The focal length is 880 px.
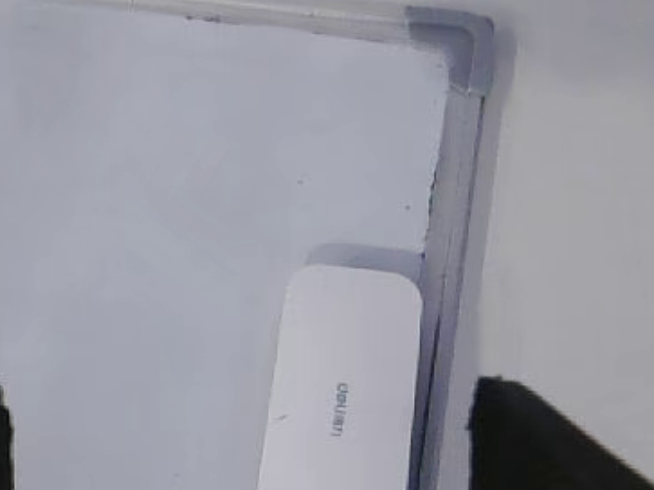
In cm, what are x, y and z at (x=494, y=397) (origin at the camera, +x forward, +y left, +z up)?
(11.4, -2.1, -1.9)

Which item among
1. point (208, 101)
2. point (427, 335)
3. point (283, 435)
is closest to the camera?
point (283, 435)

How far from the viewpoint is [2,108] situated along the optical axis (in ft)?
1.51

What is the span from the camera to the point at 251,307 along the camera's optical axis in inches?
16.62

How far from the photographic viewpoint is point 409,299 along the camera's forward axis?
1.296ft

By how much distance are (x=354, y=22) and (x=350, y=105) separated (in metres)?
0.05

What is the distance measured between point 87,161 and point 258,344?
0.437 ft

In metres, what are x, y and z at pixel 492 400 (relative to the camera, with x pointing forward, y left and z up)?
(0.113, -0.021, -0.019)

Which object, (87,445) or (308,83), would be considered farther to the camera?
(308,83)

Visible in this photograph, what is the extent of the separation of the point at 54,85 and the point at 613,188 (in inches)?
11.40

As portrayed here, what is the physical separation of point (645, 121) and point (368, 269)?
157 mm

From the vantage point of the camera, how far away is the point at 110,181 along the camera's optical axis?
44.5cm

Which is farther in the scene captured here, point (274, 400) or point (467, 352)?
point (467, 352)

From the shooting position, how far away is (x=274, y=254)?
16.95 inches

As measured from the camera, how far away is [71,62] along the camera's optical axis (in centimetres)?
46.8

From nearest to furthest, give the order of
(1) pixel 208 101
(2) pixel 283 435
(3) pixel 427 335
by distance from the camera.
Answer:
1. (2) pixel 283 435
2. (3) pixel 427 335
3. (1) pixel 208 101

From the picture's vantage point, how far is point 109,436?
0.40m

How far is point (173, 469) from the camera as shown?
0.40 metres

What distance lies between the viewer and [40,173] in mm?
447

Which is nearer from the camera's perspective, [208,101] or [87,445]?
[87,445]

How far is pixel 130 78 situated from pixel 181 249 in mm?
102

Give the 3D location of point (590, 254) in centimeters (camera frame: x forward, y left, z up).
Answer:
(43.4, -12.4, -0.5)

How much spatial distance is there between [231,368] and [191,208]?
3.32 inches
